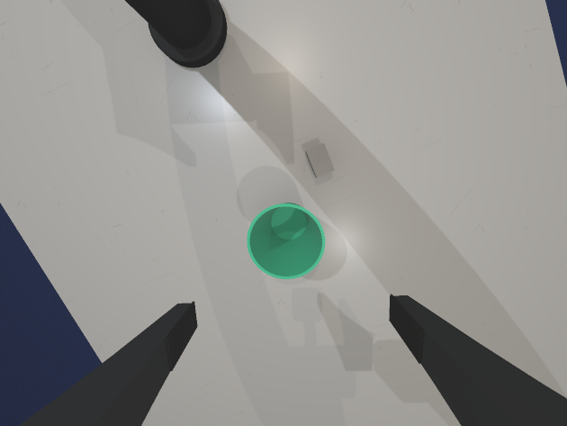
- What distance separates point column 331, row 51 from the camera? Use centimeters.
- 28.5 cm
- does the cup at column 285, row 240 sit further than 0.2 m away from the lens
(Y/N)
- Y
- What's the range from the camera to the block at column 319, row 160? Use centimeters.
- 28.7 cm
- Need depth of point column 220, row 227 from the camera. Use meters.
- 0.332 m
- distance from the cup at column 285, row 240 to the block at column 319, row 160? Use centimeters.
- 11.6 cm
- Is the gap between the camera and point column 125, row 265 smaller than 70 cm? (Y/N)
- Y
